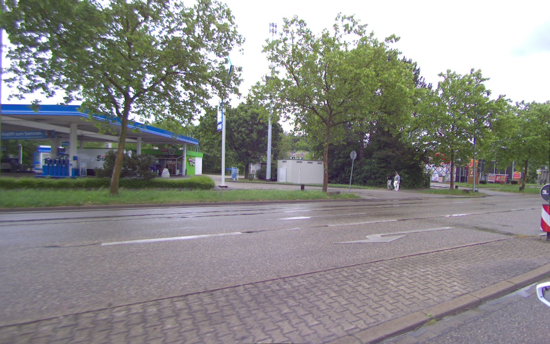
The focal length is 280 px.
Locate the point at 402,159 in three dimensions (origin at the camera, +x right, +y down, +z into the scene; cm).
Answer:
(1410, -161, 3179)

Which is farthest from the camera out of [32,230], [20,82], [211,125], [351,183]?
[211,125]

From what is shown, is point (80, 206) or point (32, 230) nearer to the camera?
point (32, 230)

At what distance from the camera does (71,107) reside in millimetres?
19607

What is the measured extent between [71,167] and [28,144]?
147 feet

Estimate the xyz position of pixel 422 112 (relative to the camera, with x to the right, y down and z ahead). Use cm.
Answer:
(1369, -557, 2652)

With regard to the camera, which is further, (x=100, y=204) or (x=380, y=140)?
(x=380, y=140)

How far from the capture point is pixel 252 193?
1640cm

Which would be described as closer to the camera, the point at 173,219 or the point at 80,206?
the point at 173,219

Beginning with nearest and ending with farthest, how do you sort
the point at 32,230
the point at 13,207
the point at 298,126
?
the point at 32,230, the point at 13,207, the point at 298,126

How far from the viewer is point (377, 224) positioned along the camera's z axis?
8762 millimetres

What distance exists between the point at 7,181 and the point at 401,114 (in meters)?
22.0

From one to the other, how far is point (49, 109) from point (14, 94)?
8.41 m

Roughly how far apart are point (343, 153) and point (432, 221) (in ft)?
88.4

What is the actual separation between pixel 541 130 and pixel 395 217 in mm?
32608

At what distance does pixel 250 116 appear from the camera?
3312 centimetres

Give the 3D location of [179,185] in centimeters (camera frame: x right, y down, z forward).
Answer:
(-658, 75, 1901)

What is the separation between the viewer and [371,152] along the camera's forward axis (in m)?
32.1

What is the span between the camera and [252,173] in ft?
109

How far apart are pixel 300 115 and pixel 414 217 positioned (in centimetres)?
1190

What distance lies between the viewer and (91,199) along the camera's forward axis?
39.3 ft

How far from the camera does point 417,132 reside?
27514 millimetres

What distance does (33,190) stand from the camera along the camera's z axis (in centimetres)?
1278
